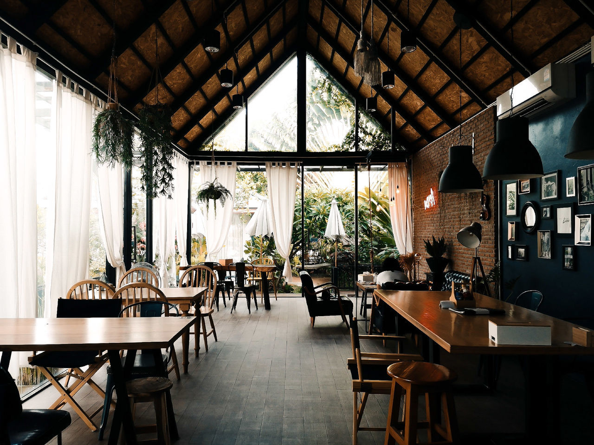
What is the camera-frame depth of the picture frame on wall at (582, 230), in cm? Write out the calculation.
Opposite edges: (583, 214), (583, 245)
True span parallel to the image plane ≈ 31.0 cm
Apparent span = 245 − 214 = 31 px
Focal length ≈ 410 px
Distance from the camera = focal length × true span / apparent span = 410 × 31.0 / 31 = 410.0 cm
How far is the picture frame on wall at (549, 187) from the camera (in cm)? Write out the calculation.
Opposite edges: (549, 173), (549, 199)
True span parallel to the image plane ≈ 29.9 cm
Apparent span = 199 − 173 = 26 px
Distance from the camera = focal length × true span / apparent span = 410 × 29.9 / 26 = 471.5 cm
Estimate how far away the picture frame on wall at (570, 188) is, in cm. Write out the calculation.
Opposite edges: (570, 176), (570, 197)
True span parallel to the image plane ≈ 21.5 cm
Apparent span = 197 − 176 = 21 px
Distance from the camera = focal length × true span / apparent span = 410 × 21.5 / 21 = 419.8 cm
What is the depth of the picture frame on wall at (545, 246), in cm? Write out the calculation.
Opposite edges: (544, 230), (544, 258)
True span parallel to the image plane ≈ 33.1 cm
Apparent span = 258 − 230 = 28 px
Distance from the camera = focal length × true span / apparent span = 410 × 33.1 / 28 = 484.7 cm
